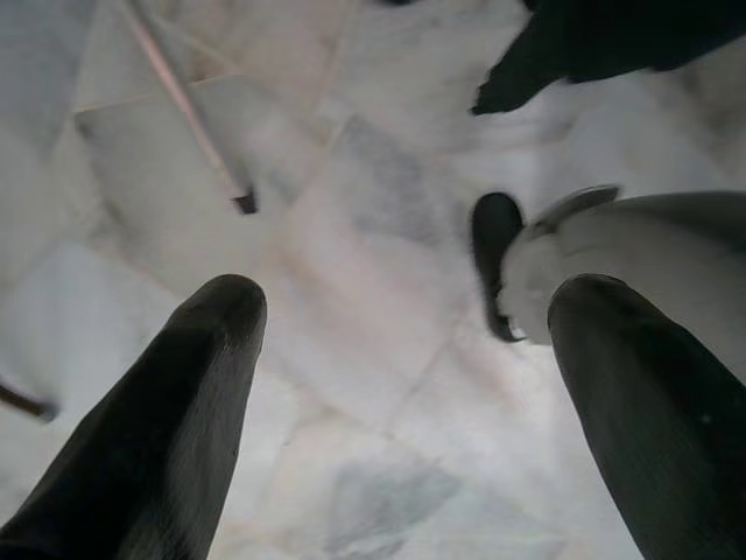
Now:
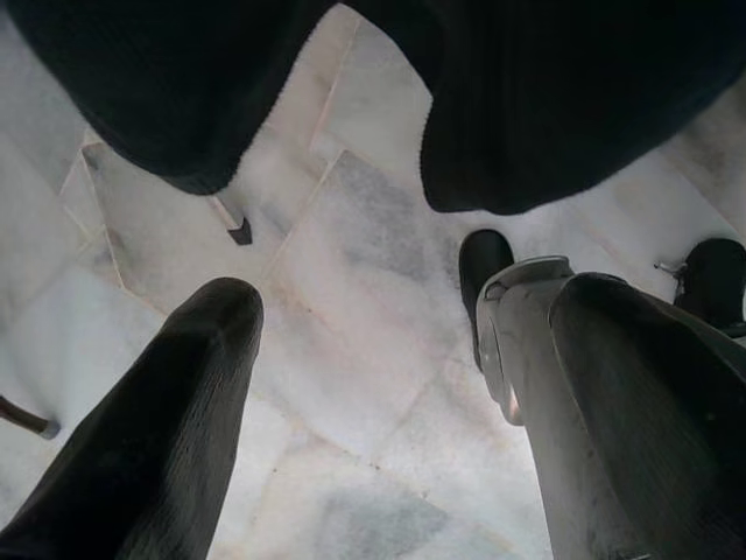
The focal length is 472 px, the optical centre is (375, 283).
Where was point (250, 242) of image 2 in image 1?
[255, 210]
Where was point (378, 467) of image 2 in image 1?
[391, 435]
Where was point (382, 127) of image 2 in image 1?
[391, 90]
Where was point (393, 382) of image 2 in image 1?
[405, 349]
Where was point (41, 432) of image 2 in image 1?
[39, 415]
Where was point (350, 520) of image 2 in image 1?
[363, 491]
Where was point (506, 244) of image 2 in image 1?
[515, 207]
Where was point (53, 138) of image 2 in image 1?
[41, 105]
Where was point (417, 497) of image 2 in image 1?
[431, 464]
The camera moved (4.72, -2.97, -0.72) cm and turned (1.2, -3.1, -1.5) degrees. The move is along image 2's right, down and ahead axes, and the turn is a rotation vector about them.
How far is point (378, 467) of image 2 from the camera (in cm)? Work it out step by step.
Same point in image 1: (391, 435)
Lens distortion: small
Without the rotation = (391, 435) rotated by (-1.2, 3.1, 1.5) degrees = (413, 447)
Shift in x = 413 - 378 = 35 px
Pixels from centre = 413 - 375 = 38 px
Depth = (focal length · move right - pixels from centre · move ahead) / shift = (472 · 4.72 - 38 · (-0.72)) / 35 = (2227.84 - (-27.36)) / 35 = 2255.2 / 35 = 64.4 cm
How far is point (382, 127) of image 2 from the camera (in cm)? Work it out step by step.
Same point in image 1: (391, 90)
Lens distortion: small
Without the rotation = (391, 90) rotated by (-1.2, 3.1, 1.5) degrees = (421, 102)
Shift in x = 421 - 382 = 39 px
Pixels from centre = 421 - 375 = 46 px
Depth = (focal length · move right - pixels from centre · move ahead) / shift = (472 · 4.72 - 46 · (-0.72)) / 39 = (2227.84 - (-33.12)) / 39 = 2260.96 / 39 = 58.0 cm
